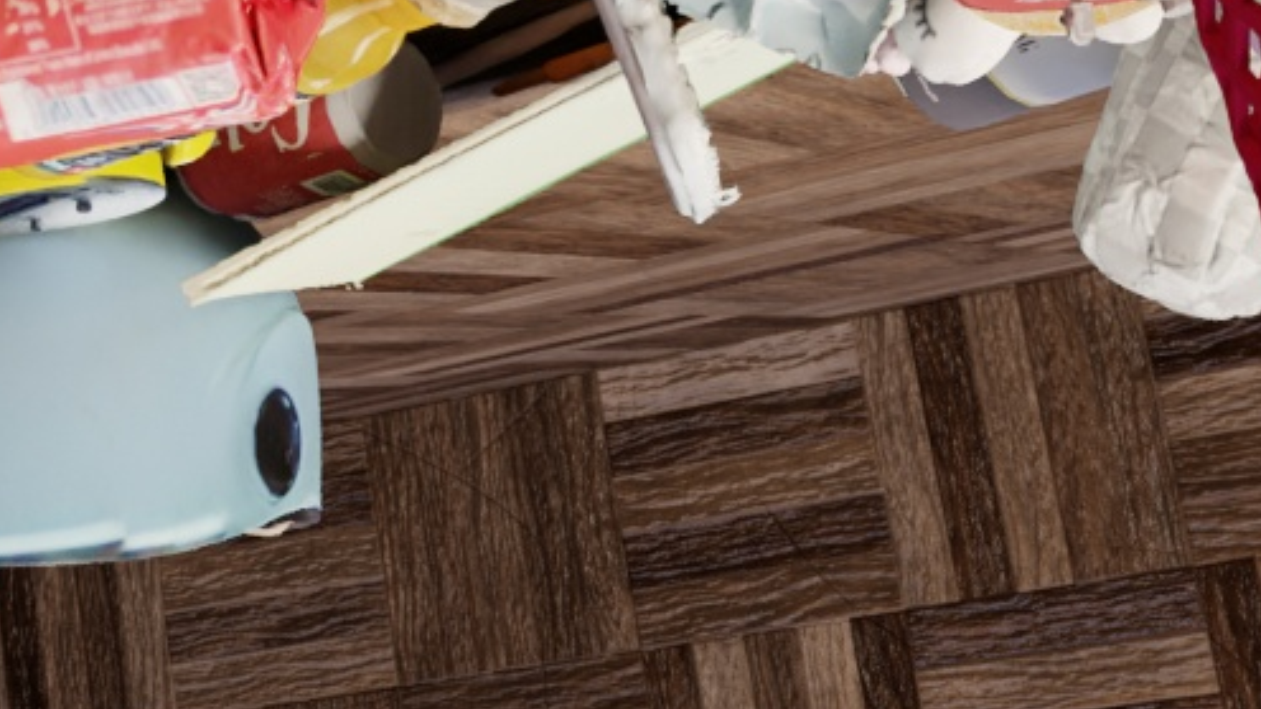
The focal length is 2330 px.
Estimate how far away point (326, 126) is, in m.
0.806
